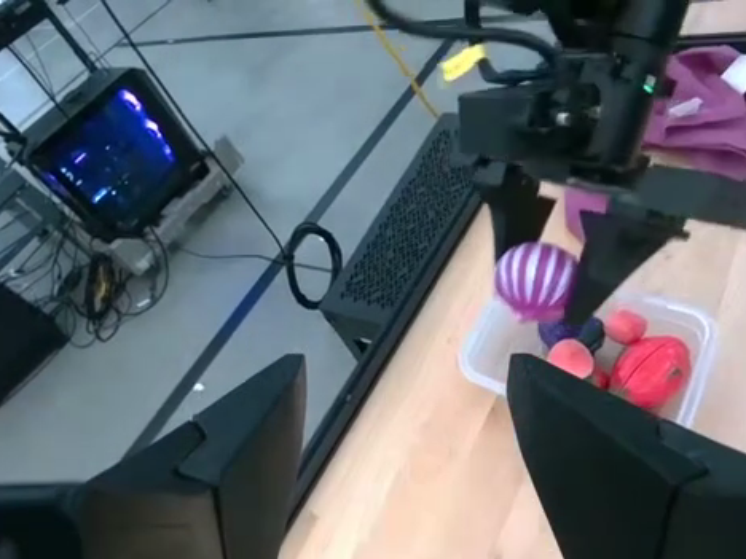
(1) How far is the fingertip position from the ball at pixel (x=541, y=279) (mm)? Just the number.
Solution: 208
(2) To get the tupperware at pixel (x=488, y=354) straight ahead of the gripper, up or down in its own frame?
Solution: down
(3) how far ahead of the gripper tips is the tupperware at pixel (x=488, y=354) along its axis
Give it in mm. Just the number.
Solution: 314
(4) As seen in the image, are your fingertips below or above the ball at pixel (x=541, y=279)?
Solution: below
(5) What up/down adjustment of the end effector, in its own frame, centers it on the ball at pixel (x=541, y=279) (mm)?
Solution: 39 down
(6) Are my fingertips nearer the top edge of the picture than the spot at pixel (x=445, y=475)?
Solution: yes
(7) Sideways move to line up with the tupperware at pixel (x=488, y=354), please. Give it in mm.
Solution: 98 to the right
